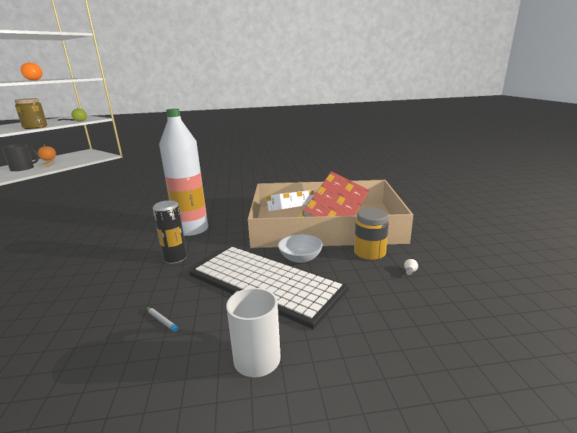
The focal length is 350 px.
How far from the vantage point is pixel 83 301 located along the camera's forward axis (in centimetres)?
66.9

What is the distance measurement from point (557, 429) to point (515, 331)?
168 millimetres

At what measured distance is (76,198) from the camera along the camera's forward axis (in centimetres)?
120.2

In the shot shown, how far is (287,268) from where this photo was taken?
0.718 m

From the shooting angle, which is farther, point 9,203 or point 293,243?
point 9,203

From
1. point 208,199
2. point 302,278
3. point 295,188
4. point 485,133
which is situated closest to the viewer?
point 302,278

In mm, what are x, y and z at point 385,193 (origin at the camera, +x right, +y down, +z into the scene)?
(284, -69, 1029)

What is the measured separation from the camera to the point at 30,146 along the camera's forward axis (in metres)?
2.055

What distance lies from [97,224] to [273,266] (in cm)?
57.9

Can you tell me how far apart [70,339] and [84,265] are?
257mm

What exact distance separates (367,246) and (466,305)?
217 millimetres

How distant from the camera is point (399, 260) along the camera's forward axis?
0.767 m

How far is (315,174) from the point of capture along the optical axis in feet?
4.493

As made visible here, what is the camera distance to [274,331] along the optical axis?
48.2 centimetres

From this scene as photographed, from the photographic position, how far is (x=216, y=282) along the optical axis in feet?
2.260

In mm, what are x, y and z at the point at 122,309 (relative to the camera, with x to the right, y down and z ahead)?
(-304, 170, 643)

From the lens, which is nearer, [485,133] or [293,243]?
[293,243]

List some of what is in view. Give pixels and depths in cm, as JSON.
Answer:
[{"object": "box", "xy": [289, 200], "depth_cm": 86.6}, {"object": "bulb", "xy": [410, 266], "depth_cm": 70.5}, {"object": "keyboard", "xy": [286, 281], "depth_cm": 68.0}, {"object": "pen", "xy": [162, 319], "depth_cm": 59.9}]
